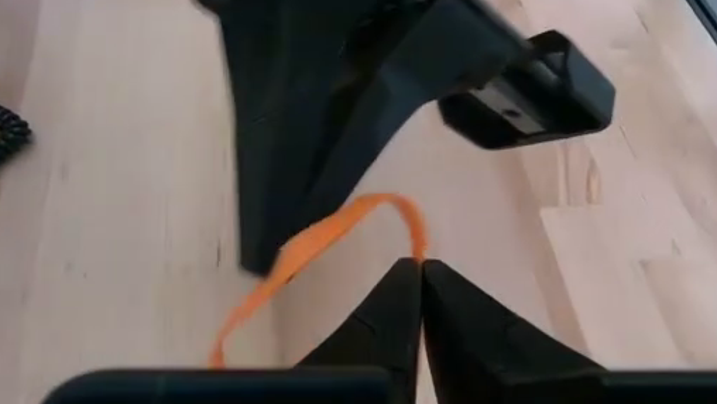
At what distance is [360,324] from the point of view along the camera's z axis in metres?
0.072

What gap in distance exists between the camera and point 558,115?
14.8 centimetres

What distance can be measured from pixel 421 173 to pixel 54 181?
0.171 m

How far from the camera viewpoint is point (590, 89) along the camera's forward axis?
0.138 metres

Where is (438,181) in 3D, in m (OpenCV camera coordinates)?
(0.042, -0.011, 0.236)

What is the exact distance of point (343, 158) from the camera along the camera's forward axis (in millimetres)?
107

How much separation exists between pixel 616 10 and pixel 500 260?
237 mm

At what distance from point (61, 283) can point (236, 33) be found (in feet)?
0.444

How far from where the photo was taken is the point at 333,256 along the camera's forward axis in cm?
20.9

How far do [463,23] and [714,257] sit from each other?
222 mm

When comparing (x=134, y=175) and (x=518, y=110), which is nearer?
(x=518, y=110)

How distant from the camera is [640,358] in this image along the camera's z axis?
0.667 feet

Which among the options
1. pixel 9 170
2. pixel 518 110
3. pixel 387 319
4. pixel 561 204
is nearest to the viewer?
pixel 387 319

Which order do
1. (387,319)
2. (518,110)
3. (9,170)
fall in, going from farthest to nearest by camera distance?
(9,170), (518,110), (387,319)

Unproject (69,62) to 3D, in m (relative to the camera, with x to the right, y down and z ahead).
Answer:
(-0.149, -0.072, 0.242)

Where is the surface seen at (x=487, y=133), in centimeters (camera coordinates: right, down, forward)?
(5.2, -2.8, 18.2)

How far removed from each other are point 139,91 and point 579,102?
209 millimetres

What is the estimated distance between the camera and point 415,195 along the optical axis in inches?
9.06

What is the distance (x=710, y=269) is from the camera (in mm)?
231

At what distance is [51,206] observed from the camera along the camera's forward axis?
0.204m

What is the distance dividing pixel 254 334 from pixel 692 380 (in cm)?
17.5

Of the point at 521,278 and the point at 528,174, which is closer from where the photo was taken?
the point at 521,278

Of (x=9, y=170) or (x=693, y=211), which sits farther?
(x=693, y=211)
